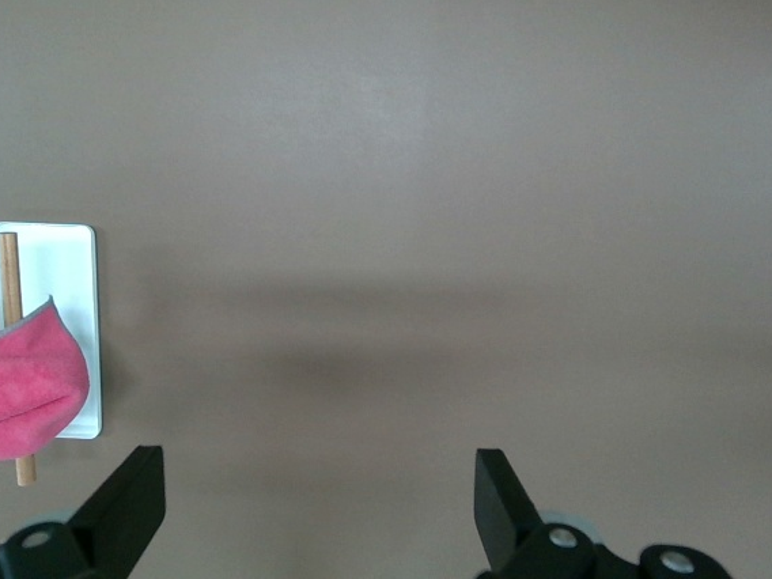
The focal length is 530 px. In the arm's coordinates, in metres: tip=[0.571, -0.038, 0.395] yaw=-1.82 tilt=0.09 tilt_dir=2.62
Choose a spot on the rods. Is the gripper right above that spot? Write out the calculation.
Rods: at (10, 283)
Where the gripper would land: (355, 252)
Error right in the image ≈ -0.304 m
Error up in the image ≈ -0.006 m
Image right, in the arm's axes = (cos(yaw), sin(yaw)) = (cos(-1.82), sin(-1.82)) = (-0.247, -0.969)
Image up, in the arm's axes = (-sin(yaw), cos(yaw)) = (0.969, -0.247)
Move = error right × image right + error up × image up = -0.304 × (-0.247, -0.969) + (-0.006) × (0.969, -0.247) = (0.069, 0.296) m
Goal = tip + move = (0.571, -0.038) + (0.069, 0.296) = (0.640, 0.258) m
Distance to move = √(0.069² + 0.296²) = 0.304 m
Lined up (within 0.02 m)? 0.304 ≥ 0.02, so no
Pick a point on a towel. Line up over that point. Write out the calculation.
Towel: at (7, 388)
Where the gripper would land: (355, 252)
Error right in the image ≈ -0.296 m
Error up in the image ≈ -0.092 m
Image right, in the arm's axes = (cos(yaw), sin(yaw)) = (cos(-1.82), sin(-1.82)) = (-0.247, -0.969)
Image up, in the arm's axes = (-sin(yaw), cos(yaw)) = (0.969, -0.247)
Move = error right × image right + error up × image up = -0.296 × (-0.247, -0.969) + (-0.092) × (0.969, -0.247) = (-0.016, 0.310) m
Goal = tip + move = (0.571, -0.038) + (-0.016, 0.310) = (0.555, 0.272) m
Distance to move = √((-0.016)² + 0.310²) = 0.310 m
Lined up before moving (within 0.02 m)? 0.310 ≥ 0.02, so no
